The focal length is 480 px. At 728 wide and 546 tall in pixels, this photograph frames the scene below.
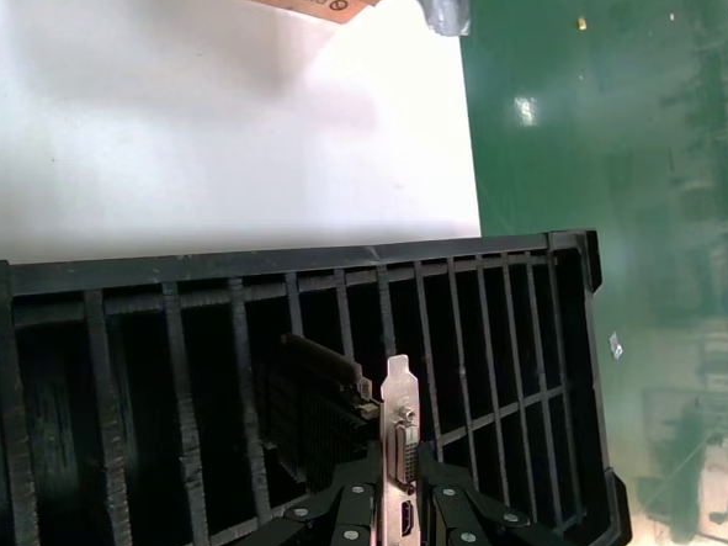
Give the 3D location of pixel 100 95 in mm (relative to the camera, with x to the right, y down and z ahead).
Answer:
(-204, -137, 375)

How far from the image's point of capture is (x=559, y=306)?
0.518 meters

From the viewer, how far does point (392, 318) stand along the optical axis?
0.407 metres

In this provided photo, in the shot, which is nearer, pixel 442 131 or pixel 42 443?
pixel 42 443

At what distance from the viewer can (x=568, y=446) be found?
0.511 m

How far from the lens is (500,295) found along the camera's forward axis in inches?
18.29

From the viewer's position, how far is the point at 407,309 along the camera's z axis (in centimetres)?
40.0

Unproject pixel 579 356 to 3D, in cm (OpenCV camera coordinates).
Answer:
(23.1, 9.0, 51.1)

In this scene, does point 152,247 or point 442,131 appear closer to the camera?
point 152,247

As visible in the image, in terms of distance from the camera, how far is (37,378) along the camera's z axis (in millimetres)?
328

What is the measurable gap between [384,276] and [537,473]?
0.281m

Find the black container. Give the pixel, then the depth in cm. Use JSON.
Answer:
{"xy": [223, 276], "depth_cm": 27.6}

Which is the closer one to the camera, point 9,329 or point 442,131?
point 9,329

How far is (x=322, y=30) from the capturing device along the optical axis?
1.677 feet

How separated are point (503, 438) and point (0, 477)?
0.399 metres

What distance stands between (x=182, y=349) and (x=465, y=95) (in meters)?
0.525

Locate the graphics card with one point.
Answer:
[400,411]

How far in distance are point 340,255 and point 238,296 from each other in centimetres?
7.4

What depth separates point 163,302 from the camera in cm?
26.9
